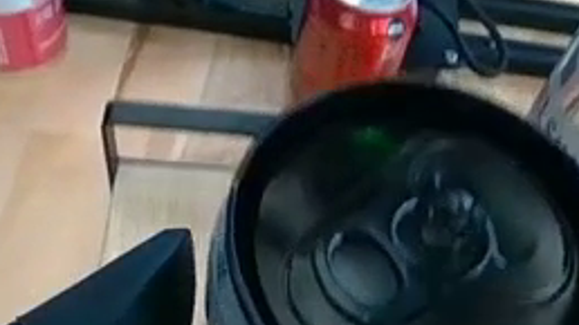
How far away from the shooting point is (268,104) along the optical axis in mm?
500

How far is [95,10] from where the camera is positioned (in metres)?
0.52

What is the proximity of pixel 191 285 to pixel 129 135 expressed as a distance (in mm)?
173

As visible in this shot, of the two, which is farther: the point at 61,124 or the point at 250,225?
the point at 61,124

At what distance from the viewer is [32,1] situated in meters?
0.44

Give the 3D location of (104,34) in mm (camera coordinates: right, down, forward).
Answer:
(-128, -90, 518)

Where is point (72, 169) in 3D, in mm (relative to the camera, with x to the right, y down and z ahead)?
(-129, 4, 450)

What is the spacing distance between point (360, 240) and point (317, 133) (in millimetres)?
16

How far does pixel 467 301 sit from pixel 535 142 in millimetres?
26

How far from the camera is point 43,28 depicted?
1.527ft

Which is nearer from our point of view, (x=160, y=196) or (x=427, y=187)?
(x=427, y=187)

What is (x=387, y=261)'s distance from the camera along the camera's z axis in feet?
0.29

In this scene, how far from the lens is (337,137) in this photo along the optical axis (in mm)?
97

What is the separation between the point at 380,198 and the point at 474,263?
1.4 centimetres

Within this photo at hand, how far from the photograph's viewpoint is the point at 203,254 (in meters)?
0.26

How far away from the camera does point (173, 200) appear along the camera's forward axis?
273 mm

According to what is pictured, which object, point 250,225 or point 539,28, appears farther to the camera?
point 539,28

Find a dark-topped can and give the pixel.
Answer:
[427,258]
